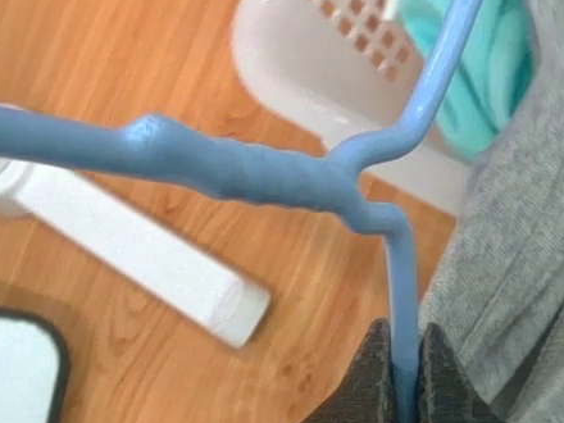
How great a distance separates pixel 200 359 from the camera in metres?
0.419

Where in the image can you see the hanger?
(217, 158)

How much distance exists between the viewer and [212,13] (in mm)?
475

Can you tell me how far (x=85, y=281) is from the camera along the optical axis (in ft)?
1.507

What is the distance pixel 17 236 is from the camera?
485mm

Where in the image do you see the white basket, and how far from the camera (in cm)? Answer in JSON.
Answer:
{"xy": [324, 4], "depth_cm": 35.3}

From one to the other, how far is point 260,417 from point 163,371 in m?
0.058

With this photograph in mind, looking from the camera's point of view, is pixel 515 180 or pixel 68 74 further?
pixel 68 74

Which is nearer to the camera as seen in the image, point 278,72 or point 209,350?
point 278,72

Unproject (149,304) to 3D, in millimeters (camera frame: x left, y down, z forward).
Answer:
(66, 48, 439)

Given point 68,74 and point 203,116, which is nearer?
point 203,116

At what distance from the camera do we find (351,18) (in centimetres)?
36.3

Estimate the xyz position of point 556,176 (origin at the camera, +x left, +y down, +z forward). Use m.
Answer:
(-0.070, -0.009, 0.206)

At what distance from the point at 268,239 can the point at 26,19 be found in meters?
0.220

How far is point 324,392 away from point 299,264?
0.064 metres

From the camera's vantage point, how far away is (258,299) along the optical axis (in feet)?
1.274

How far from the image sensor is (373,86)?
1.255ft

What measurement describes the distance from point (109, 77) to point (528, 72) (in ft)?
0.933

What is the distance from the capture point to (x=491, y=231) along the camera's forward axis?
0.671 ft
